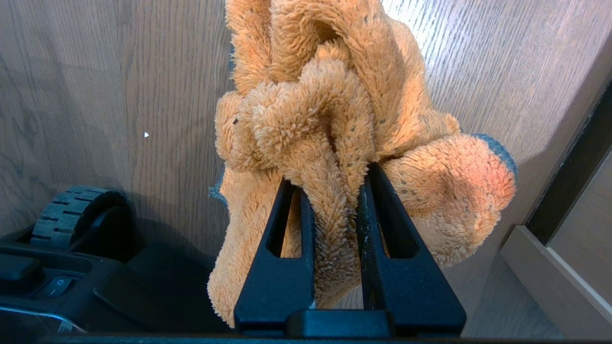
the spot at x=133, y=77 vs the spot at x=40, y=294, which is further away Answer: Farther: the spot at x=133, y=77
Which object lies further away from the lens, the spot at x=173, y=55 or the spot at x=71, y=284? Answer: The spot at x=173, y=55, I'd say.
Give me the depth of the spot at x=499, y=112. In mm, please. Answer: The depth is 411mm.
Estimate the camera's range to the spot at x=24, y=246. In mm, please. Answer: It's 338mm away.
Camera distance of the spot at x=568, y=254? In mm, please. Answer: The camera is 386mm from the spot at x=568, y=254.
